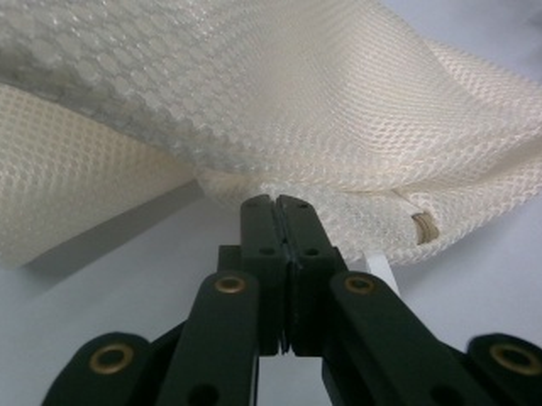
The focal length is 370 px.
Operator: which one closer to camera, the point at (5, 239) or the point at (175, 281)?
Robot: The point at (5, 239).
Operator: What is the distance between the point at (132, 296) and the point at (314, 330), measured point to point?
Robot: 114 mm.
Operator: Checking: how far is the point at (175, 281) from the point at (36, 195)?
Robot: 73 mm.
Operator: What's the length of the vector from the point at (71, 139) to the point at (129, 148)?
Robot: 23 mm.
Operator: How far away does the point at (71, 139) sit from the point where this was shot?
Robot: 143 mm.
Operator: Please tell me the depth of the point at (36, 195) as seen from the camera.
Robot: 136 mm.
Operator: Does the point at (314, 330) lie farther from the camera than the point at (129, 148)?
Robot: No.
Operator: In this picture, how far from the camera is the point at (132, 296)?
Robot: 167 mm.
